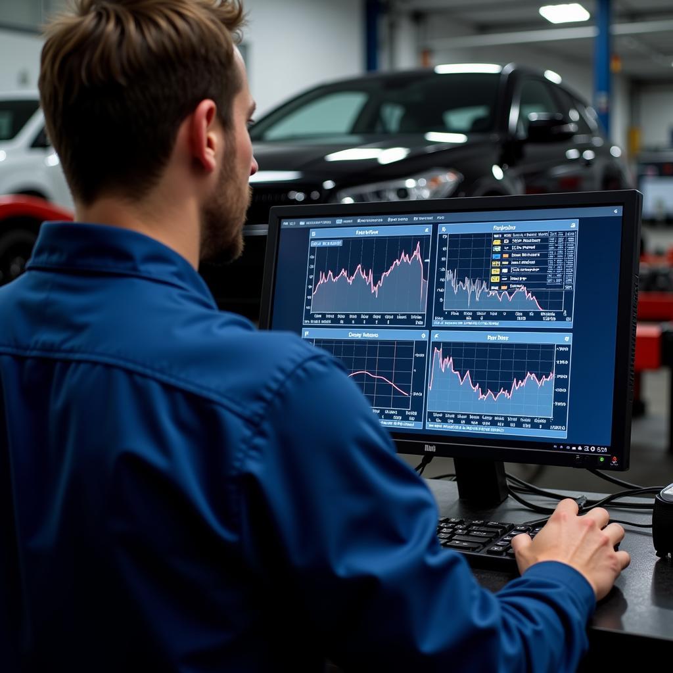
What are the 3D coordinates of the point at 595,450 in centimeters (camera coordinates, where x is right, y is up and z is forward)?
(38, -17, 138)

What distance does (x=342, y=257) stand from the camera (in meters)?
1.62

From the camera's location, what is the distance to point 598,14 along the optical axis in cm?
1251

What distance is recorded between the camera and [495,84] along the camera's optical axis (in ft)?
17.6

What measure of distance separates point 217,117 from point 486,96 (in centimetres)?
457

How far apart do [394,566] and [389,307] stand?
0.78m

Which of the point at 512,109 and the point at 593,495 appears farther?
the point at 512,109

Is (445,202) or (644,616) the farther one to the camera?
(445,202)

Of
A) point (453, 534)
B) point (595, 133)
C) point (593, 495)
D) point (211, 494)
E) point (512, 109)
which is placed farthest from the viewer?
point (595, 133)

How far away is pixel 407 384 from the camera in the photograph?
152 cm

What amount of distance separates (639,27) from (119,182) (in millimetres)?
16462

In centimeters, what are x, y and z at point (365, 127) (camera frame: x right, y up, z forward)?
(17, 121, 545)

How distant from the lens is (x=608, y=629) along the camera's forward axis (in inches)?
41.3

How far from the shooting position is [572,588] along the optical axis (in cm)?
105

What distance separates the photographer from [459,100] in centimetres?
538

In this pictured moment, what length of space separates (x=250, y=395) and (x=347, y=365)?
2.59 feet

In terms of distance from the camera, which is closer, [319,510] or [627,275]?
[319,510]

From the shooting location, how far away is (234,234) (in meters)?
1.10

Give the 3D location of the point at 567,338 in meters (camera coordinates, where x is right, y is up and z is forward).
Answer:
(0.35, 0.00, 1.42)

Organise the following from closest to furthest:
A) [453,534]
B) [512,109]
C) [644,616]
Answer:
[644,616] → [453,534] → [512,109]

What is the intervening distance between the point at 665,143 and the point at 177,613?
23.9m

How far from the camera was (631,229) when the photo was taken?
140 centimetres

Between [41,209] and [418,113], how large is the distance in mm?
2814
